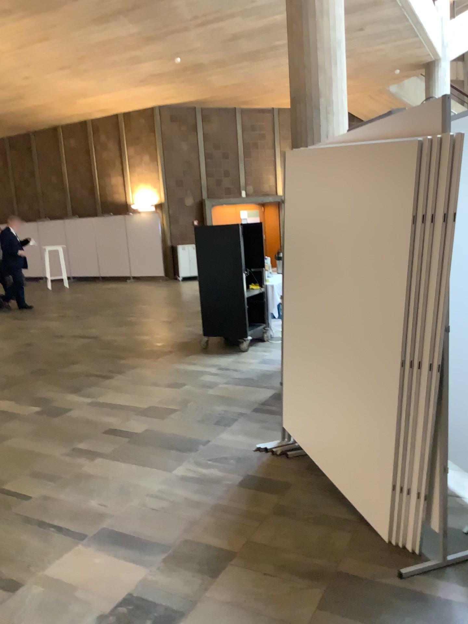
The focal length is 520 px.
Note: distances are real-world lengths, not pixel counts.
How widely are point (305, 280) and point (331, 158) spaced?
0.73 m

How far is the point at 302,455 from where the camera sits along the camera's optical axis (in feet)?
10.8

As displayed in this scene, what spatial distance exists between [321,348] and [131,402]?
2273 millimetres

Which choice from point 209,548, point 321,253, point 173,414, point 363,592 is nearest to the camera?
point 363,592

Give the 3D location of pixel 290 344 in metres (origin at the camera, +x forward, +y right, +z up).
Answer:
(3.22, 0.34, -0.21)

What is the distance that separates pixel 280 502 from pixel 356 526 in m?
0.44

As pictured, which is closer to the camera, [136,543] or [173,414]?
[136,543]

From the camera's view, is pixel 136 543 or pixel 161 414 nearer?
pixel 136 543

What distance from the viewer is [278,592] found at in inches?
83.8

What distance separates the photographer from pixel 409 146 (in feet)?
6.51

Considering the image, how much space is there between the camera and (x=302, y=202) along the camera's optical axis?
2.86 meters

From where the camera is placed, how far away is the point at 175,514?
2766 mm

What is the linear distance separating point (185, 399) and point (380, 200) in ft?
9.39

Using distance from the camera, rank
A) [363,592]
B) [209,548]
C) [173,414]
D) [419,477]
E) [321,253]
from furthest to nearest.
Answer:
[173,414] → [321,253] → [209,548] → [419,477] → [363,592]

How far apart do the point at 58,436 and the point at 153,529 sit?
1582mm

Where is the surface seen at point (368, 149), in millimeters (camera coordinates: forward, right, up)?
(2232, 575, 697)

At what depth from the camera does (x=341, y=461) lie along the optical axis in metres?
2.75

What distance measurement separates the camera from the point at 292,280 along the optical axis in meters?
3.09

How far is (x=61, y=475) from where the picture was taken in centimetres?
330

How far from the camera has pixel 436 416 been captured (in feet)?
7.07

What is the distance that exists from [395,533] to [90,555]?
143 cm

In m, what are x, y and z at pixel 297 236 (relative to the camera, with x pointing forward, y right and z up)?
(2.97, 0.36, 0.42)

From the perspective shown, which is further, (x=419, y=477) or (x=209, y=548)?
(x=209, y=548)
